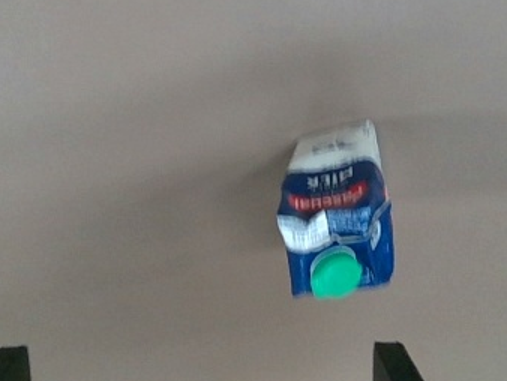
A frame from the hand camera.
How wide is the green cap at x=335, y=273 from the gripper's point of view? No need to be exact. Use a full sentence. Width-wise, the green cap at x=335, y=273 comes in at 3 cm.
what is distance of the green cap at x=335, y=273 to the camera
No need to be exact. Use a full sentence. In this image, the depth of the green cap at x=335, y=273 is roughly 38 cm.
